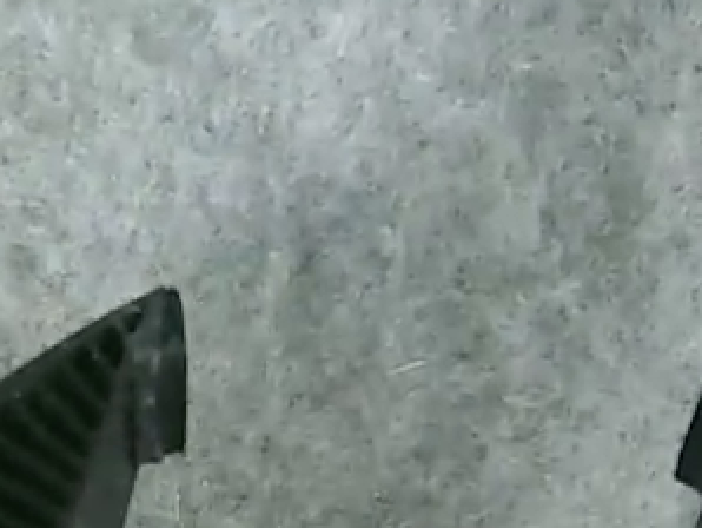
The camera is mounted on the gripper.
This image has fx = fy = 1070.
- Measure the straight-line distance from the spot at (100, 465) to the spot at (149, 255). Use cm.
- 8.6 cm
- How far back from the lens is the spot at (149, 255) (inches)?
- 7.4 in
